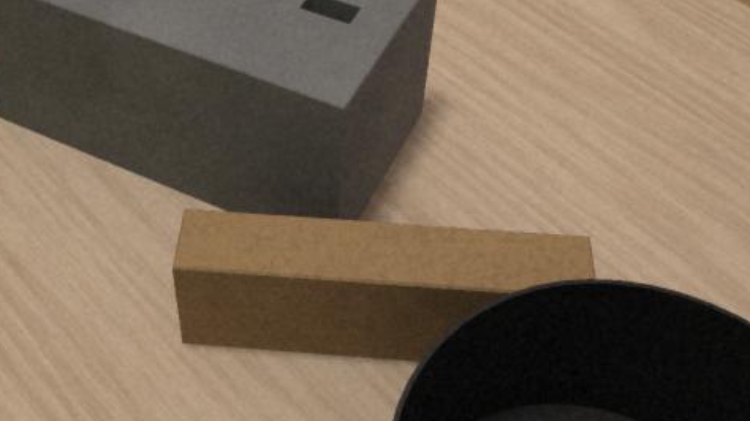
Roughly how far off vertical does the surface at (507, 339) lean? 1 deg
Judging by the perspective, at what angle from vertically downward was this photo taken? 40 deg
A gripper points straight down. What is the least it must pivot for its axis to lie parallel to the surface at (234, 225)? 90 deg
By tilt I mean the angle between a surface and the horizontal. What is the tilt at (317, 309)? 90 deg
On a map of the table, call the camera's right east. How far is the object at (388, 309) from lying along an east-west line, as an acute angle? 2 deg
